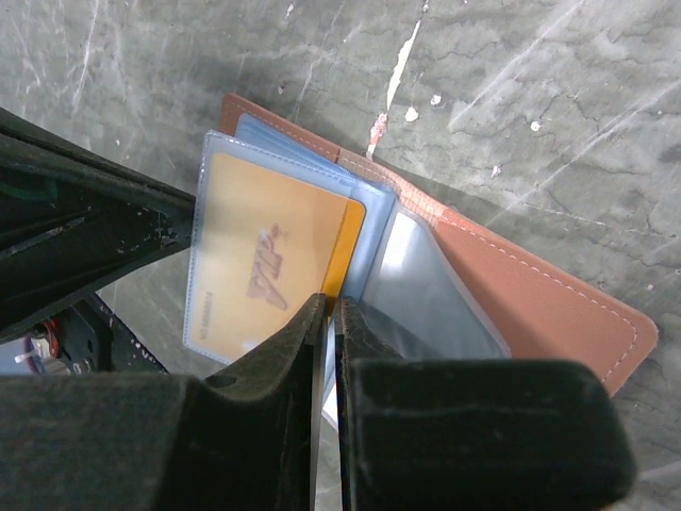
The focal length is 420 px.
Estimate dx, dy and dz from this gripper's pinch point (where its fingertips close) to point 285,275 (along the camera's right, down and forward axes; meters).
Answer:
(-0.019, -0.009, 0.001)

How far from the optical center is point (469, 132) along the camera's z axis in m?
0.117

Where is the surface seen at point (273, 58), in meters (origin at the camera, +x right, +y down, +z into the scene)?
(-0.027, -0.070, 0.151)

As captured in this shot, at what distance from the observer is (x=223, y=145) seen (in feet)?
0.454

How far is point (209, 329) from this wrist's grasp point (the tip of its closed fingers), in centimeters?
6.2

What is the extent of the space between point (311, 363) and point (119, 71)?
0.194 m

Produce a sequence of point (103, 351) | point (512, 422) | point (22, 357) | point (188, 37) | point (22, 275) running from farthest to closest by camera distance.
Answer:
point (22, 357), point (103, 351), point (188, 37), point (22, 275), point (512, 422)

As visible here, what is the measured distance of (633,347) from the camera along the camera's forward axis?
105 mm

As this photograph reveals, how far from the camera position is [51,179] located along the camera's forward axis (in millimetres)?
121

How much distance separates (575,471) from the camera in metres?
0.028

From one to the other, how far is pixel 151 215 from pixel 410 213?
0.284 ft

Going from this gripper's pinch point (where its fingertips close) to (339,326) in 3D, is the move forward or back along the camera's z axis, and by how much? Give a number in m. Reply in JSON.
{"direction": "back", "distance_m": 0.038}

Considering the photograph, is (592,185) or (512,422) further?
(592,185)

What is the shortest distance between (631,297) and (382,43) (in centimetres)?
9.9

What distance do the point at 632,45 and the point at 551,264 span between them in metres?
0.054

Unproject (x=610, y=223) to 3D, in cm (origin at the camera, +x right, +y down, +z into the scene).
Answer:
(6.5, -0.7, 10.3)

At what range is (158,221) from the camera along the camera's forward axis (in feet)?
0.469

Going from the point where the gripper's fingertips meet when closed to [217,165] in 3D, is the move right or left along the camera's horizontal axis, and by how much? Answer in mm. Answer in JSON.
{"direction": "left", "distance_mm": 41}

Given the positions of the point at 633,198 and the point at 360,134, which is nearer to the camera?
the point at 633,198

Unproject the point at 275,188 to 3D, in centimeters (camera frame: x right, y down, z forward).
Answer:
(-2.4, -2.1, 14.0)

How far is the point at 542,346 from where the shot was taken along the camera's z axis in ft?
0.389

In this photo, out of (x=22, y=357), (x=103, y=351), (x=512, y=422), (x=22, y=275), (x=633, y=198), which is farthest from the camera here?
(x=22, y=357)

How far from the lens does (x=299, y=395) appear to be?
0.243ft

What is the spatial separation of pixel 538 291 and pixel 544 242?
0.045 feet

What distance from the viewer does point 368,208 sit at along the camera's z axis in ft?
0.439

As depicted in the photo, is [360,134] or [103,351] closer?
[360,134]

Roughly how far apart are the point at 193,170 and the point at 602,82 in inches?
6.39
